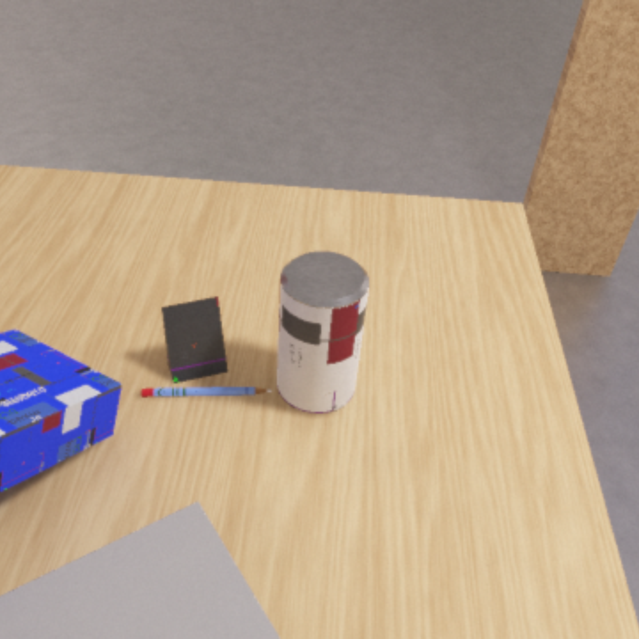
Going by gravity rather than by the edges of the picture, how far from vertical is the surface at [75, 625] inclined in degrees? 90
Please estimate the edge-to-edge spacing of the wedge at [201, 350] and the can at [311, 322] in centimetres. 4.5
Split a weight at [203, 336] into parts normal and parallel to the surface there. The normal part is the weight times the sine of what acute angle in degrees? 20
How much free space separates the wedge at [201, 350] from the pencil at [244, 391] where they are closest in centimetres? 1.0
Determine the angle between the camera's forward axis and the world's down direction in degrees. 49
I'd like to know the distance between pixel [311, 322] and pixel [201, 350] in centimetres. 12.8
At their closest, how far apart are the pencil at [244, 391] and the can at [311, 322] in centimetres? 0.6
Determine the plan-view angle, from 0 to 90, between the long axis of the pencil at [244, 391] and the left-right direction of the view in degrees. 5
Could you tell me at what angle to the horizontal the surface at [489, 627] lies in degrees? 0
